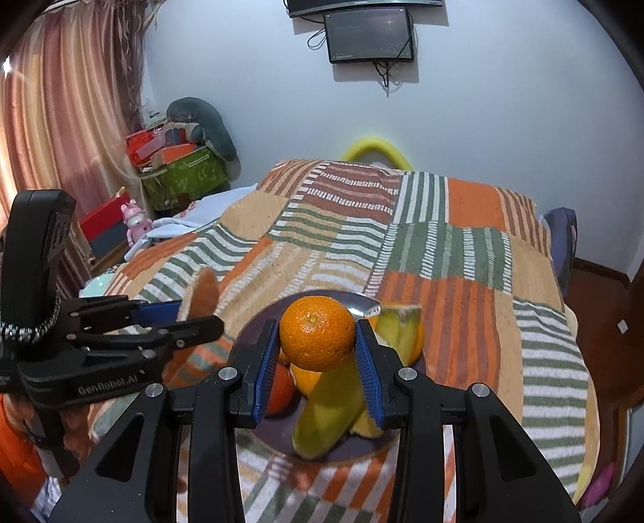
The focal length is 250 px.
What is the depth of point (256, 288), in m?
0.339
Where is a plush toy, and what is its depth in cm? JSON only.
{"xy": [135, 218], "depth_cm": 77.4}
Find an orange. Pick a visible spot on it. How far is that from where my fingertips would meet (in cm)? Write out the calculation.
Where the fingertips would meet: pixel (316, 335), depth ~ 12.9 cm
Orange: pixel (316, 326), depth ~ 10.4 cm
Ahead = object depth - fingertip depth = 10.4 - 12.9 = -2.5 cm
Right of the fingertips ~ 0.0 cm
Down from the fingertips ~ -1.1 cm
Straight-line distance = sqrt(ahead**2 + right**2 + down**2) = sqrt((-2.5)**2 + 0.0**2 + (-1.1)**2) = 2.7 cm
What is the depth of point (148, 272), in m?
0.352
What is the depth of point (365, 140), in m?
1.127
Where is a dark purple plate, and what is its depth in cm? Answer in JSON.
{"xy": [273, 433], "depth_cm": 17.9}
